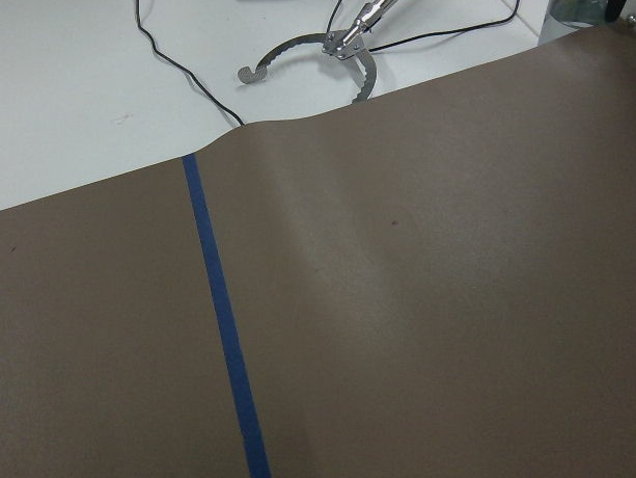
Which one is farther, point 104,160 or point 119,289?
point 104,160

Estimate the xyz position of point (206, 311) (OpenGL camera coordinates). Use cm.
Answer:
(-6.8, -4.4, -29.6)

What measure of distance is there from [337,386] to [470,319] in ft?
0.277

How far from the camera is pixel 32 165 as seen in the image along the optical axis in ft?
1.737

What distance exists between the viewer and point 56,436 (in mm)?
263

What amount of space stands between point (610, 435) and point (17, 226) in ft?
1.288

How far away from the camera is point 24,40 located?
663 mm

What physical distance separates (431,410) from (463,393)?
2.0 centimetres

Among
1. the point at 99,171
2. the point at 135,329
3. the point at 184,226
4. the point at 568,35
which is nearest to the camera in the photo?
the point at 135,329

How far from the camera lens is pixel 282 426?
0.254 metres

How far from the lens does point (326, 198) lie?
333mm

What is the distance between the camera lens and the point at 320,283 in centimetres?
29.8

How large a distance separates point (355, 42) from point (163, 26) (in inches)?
10.86

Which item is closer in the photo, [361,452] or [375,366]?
[361,452]

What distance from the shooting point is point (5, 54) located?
2.130ft

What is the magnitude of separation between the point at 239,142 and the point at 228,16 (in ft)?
1.201

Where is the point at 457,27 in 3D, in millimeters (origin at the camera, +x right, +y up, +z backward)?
(170, 258, -590)

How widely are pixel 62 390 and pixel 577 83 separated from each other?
41.1 centimetres

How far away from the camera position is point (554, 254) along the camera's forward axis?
29.3 centimetres

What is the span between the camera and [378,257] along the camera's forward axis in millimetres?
304

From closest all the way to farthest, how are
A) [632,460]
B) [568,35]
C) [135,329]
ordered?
[632,460]
[135,329]
[568,35]

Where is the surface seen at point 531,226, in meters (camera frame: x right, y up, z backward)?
(0.135, 0.008, -0.305)

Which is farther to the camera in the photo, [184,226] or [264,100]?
[264,100]
